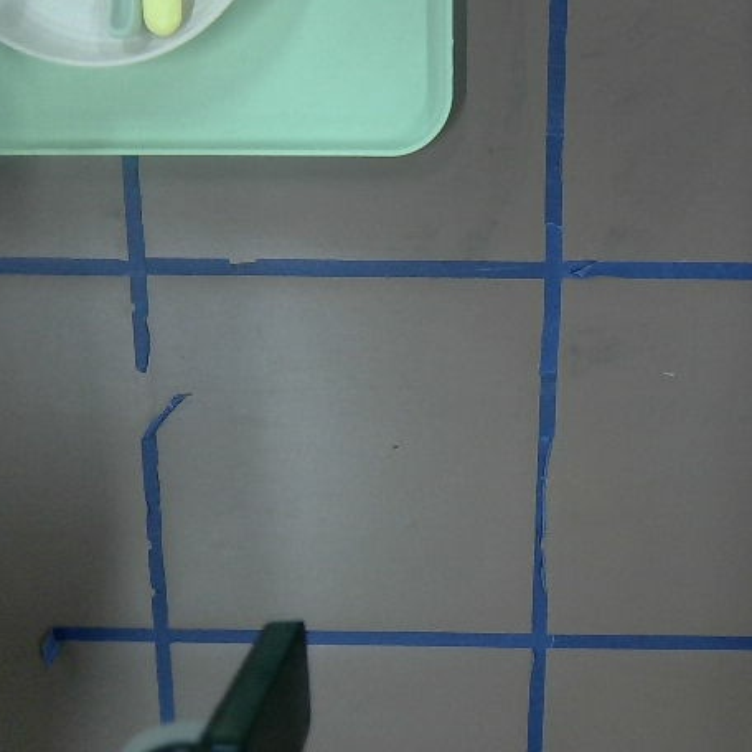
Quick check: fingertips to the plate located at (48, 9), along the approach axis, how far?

Around 11.0 inches forward.

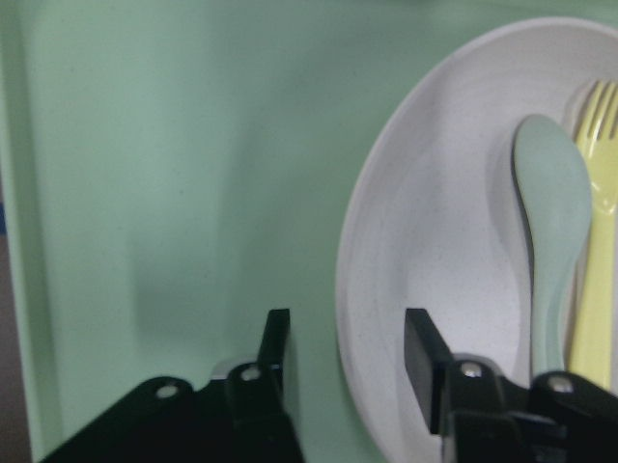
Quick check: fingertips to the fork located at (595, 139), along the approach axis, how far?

Around 2.0 inches forward.

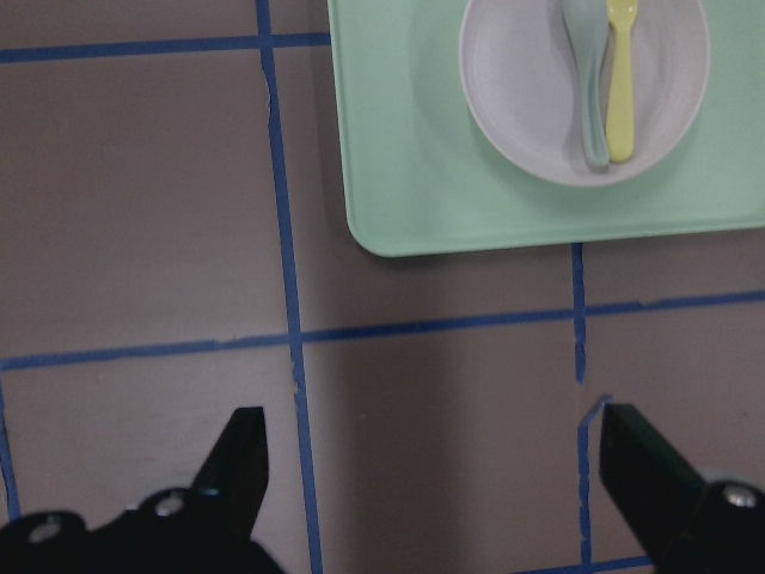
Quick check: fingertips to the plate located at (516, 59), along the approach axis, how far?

Around 12.5 inches forward.

